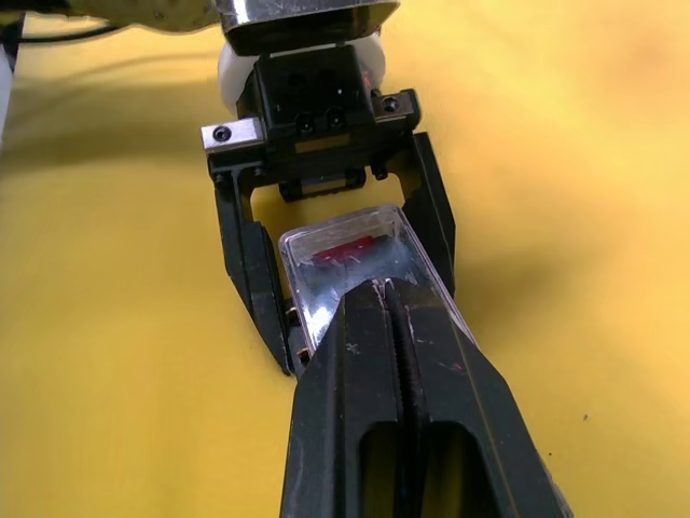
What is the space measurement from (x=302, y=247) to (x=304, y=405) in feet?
0.243

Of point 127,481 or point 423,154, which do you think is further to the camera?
point 423,154

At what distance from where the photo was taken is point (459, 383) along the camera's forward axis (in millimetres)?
62

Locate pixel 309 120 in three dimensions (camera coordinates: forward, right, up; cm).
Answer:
(13.8, -1.2, 4.5)

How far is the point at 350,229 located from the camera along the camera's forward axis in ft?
0.435

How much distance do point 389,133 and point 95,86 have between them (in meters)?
0.188

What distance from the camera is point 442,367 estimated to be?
64 millimetres

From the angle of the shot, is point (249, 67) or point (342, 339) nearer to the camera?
point (342, 339)

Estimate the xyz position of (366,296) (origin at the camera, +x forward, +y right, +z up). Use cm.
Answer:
(8.3, 0.4, -0.7)

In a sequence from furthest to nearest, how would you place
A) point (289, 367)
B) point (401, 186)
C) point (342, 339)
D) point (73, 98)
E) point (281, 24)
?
point (73, 98) → point (401, 186) → point (289, 367) → point (281, 24) → point (342, 339)

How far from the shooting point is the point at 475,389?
0.062 m

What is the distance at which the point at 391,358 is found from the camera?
0.066m

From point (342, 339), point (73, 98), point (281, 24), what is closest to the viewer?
point (342, 339)

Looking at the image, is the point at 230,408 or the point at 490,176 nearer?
the point at 230,408

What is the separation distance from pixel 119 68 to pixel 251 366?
0.212m

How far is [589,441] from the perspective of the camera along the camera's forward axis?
0.124 metres

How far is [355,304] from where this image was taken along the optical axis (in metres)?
0.079

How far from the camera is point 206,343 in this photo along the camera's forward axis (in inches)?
5.75

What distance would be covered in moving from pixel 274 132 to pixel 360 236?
1.71 inches

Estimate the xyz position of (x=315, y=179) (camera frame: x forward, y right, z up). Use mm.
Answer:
(177, -13, 33)

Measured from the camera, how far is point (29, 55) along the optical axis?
26.3cm

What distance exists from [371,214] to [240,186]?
5.1cm

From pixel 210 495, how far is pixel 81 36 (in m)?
0.292
